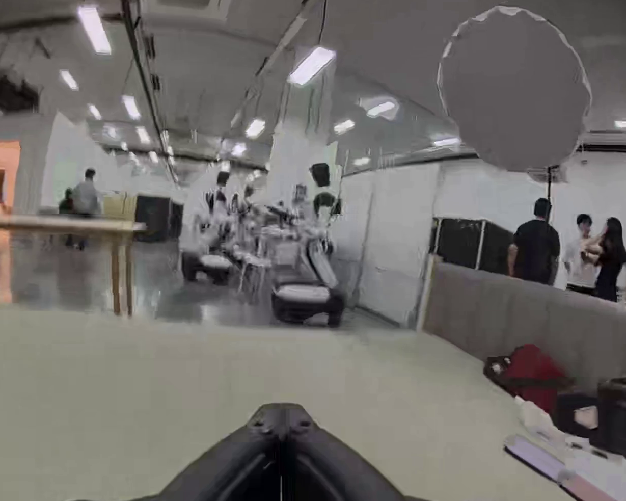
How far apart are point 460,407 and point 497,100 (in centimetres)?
138.1

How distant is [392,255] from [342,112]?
6476 millimetres

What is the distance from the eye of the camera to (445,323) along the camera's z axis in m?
1.20

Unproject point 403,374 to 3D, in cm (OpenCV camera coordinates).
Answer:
(29.3, 38.0, 83.0)

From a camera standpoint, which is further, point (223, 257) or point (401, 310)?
point (223, 257)

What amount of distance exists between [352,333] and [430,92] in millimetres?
7736

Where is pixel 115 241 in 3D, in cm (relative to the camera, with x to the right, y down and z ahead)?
(-119.6, -7.9, 149.3)

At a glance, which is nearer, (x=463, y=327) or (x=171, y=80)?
(x=463, y=327)

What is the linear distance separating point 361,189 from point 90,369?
377.8cm

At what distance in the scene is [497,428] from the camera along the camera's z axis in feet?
1.77

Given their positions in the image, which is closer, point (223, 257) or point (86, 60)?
point (223, 257)

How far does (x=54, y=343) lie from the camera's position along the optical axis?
55.2 cm

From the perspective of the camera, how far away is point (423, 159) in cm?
887.8

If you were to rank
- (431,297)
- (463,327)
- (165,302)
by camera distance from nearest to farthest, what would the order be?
(463,327), (431,297), (165,302)

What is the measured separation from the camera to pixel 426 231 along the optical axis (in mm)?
2874

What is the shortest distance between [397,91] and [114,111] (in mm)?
7725

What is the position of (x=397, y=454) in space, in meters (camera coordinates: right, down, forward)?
(0.173, 0.379, 0.445)

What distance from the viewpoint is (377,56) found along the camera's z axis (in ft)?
18.71

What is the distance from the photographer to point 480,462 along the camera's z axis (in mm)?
417

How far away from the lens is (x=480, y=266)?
3888 millimetres

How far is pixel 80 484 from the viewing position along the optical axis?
0.697 feet

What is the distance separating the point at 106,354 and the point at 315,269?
7.511 feet

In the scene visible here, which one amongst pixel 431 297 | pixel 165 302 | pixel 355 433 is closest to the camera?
pixel 355 433
